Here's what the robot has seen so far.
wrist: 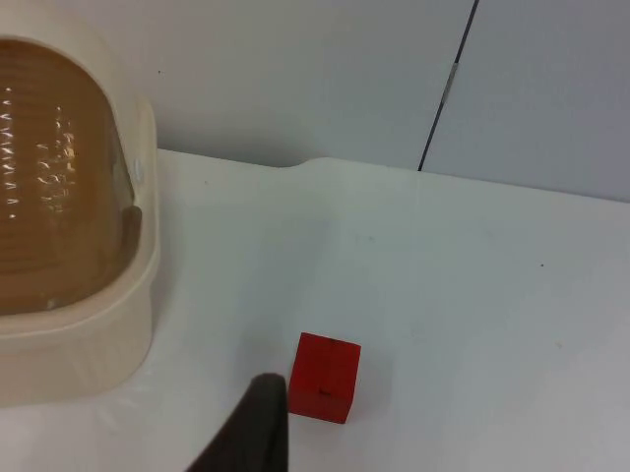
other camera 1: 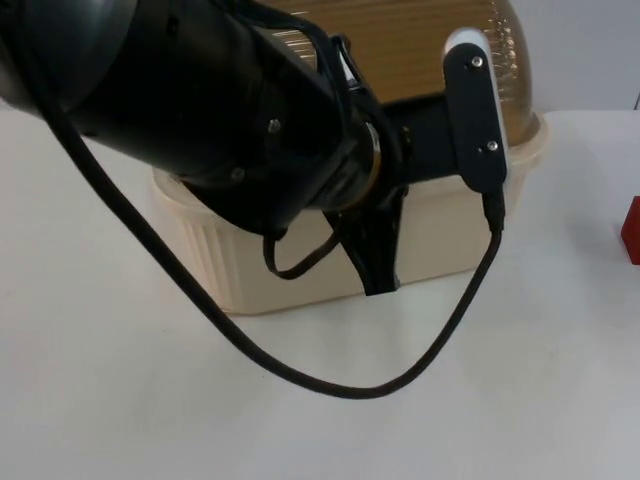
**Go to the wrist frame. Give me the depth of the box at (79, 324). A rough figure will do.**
37cm, roughly.

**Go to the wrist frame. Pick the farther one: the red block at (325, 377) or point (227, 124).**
Point (227, 124) is the more distant one.

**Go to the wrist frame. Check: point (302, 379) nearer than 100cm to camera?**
yep

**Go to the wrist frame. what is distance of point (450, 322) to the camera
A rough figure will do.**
The camera is 57cm from point (450, 322).

